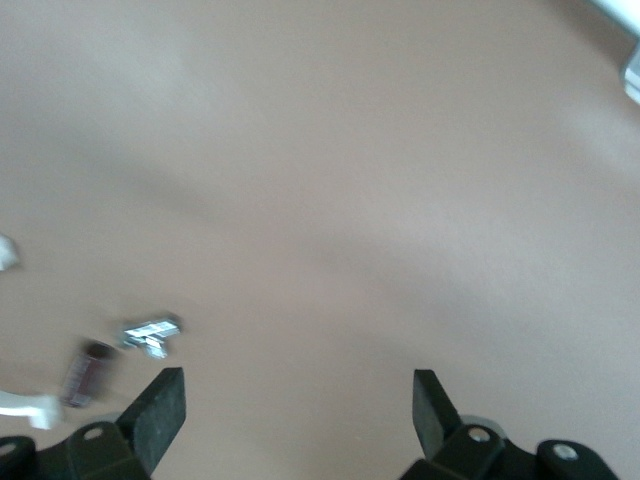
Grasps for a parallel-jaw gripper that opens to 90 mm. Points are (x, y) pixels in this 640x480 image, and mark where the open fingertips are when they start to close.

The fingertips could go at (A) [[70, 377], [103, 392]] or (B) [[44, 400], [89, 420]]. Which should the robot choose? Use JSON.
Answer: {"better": "A", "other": "misses"}

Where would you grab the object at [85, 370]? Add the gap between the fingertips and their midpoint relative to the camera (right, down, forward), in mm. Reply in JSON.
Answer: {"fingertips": [[72, 363], [114, 378]], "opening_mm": 44, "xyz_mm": [-240, 133, 402]}

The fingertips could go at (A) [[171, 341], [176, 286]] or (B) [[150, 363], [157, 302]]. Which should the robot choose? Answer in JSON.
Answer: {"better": "B", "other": "slips"}

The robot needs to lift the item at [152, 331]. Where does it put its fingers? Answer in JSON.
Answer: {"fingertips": [[146, 359], [153, 306]]}

